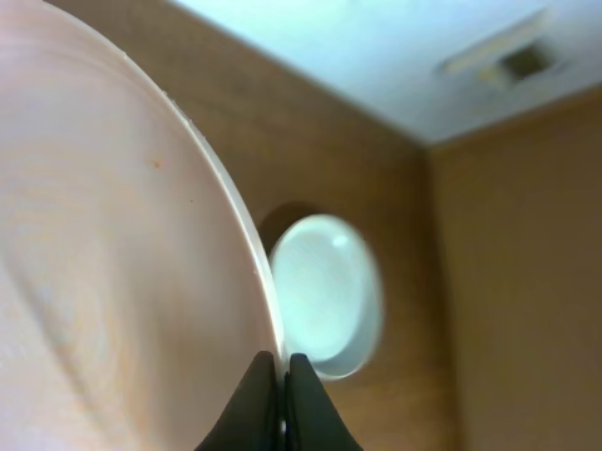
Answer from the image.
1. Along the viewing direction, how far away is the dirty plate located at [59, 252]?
0.12 meters
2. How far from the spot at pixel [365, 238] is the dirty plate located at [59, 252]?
0.48 meters
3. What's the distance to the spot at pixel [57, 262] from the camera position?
0.12 meters
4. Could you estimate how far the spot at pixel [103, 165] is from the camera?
0.11 meters
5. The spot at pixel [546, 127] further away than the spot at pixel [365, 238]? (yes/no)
yes
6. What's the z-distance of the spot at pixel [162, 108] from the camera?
0.10 meters
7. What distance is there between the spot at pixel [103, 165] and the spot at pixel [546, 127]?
0.75 meters
